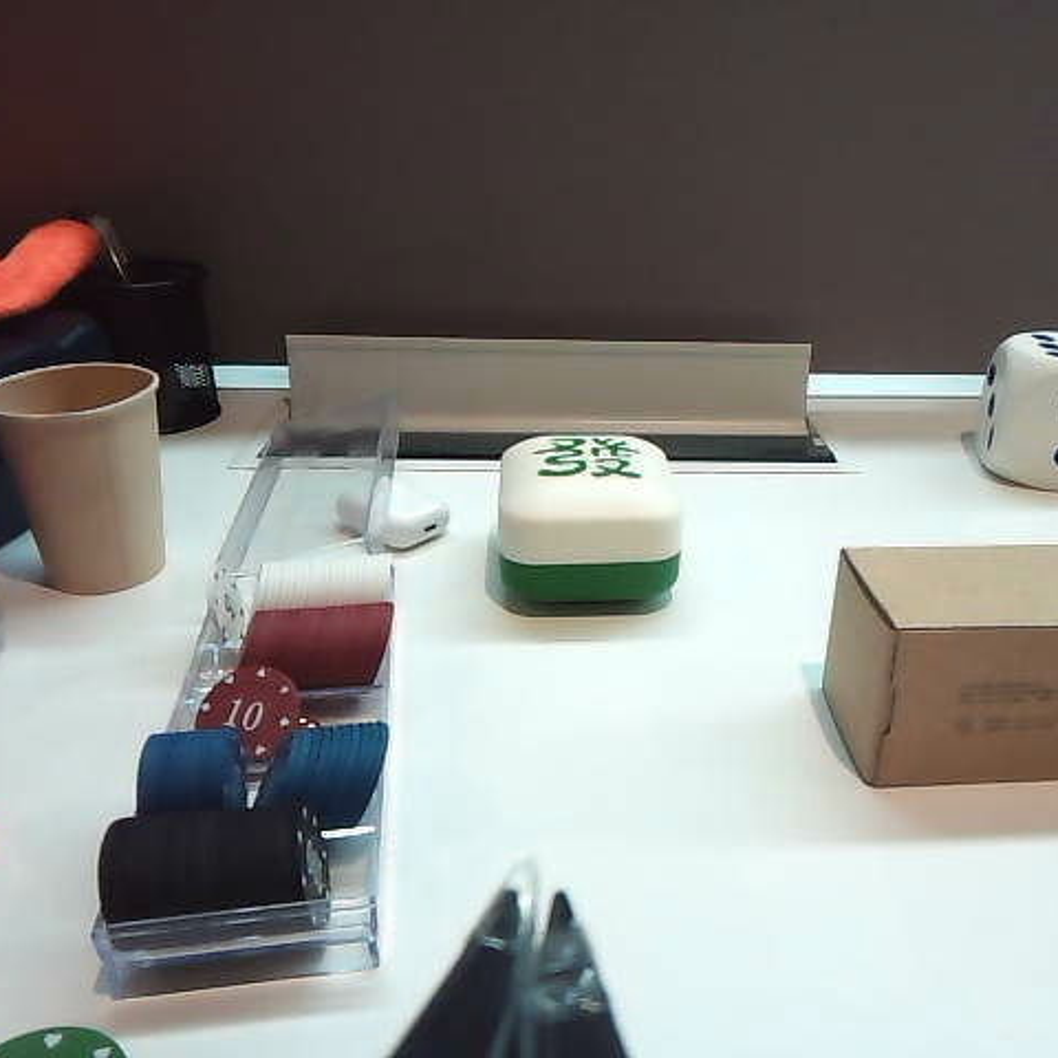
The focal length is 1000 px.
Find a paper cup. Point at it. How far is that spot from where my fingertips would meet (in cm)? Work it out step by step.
Where the fingertips would meet: at (529, 932), depth: about 9.5 cm
Paper cup: at (76, 424), depth: about 43.4 cm
Ahead = object depth - fingertip depth = 43.4 - 9.5 = 33.9 cm
Right of the fingertips: about -22.8 cm
Down from the fingertips: about -8.4 cm
Total distance = sqrt(ahead^2 + right^2 + down^2) = sqrt(33.9^2 + (-22.8)^2 + (-8.4)^2) = 41.7 cm
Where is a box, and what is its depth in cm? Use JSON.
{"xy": [1056, 660], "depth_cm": 35.3}
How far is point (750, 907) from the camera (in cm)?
31.6
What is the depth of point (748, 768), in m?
0.377
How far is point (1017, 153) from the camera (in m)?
0.688
